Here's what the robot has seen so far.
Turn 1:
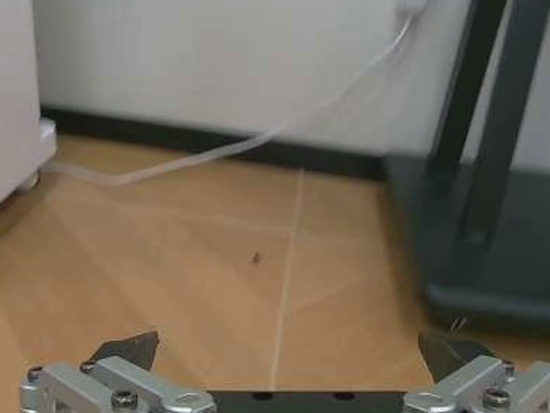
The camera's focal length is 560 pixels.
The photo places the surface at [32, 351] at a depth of 54.4 cm.
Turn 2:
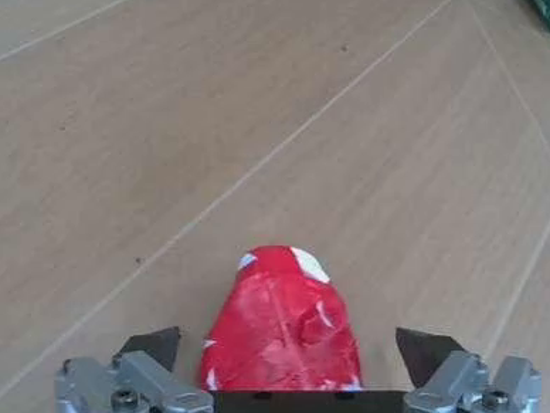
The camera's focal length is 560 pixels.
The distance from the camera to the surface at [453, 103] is 36.7 cm.
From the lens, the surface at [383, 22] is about 40.1 cm away.
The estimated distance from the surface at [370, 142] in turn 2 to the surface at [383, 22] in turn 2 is 12.4 cm.
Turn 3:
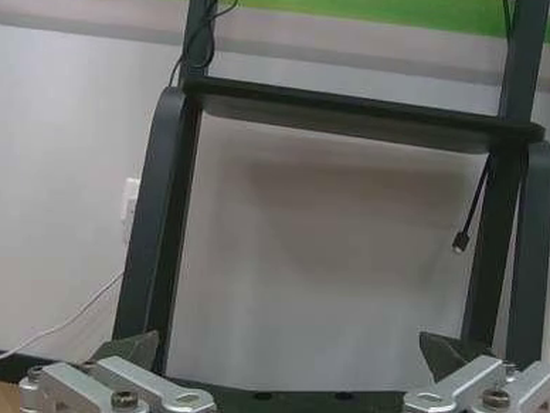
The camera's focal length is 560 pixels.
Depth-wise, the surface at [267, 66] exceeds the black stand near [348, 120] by 23.0 cm.
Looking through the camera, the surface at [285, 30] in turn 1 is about 91.1 cm away.
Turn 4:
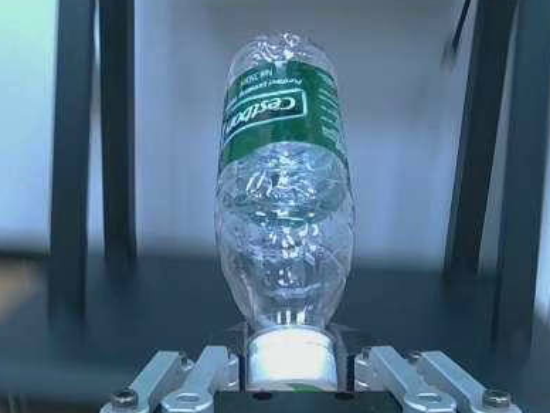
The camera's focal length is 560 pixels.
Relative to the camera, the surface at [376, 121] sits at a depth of 84.7 cm.
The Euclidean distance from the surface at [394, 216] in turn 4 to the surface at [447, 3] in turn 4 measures 32.2 cm.
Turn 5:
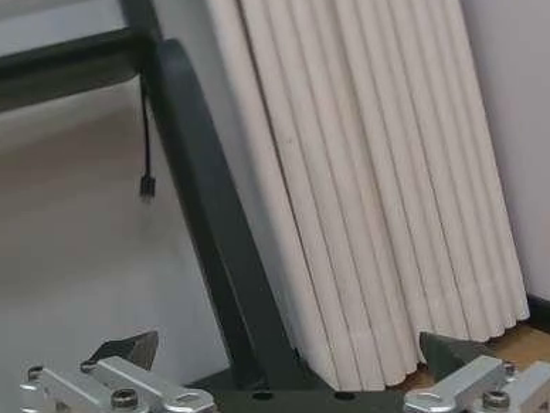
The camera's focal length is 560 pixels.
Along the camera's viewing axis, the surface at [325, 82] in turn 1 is 94.4 cm out.
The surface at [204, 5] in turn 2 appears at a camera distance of 35.9 cm.
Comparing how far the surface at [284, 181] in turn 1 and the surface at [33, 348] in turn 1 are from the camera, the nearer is the surface at [33, 348] in turn 1.
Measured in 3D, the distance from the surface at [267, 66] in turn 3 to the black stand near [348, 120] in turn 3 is 29.0 cm.
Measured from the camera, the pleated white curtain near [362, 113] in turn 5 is 79.3 cm away.
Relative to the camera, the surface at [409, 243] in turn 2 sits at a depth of 28.8 cm.
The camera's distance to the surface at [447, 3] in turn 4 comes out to 80.3 cm.
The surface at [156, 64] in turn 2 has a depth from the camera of 31.6 cm.
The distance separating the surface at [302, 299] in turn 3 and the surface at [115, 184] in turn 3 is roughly 41.2 cm.
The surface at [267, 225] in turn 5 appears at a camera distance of 79.0 cm.
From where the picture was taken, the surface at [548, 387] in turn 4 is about 50.9 cm away.
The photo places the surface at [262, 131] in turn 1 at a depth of 98.7 cm.
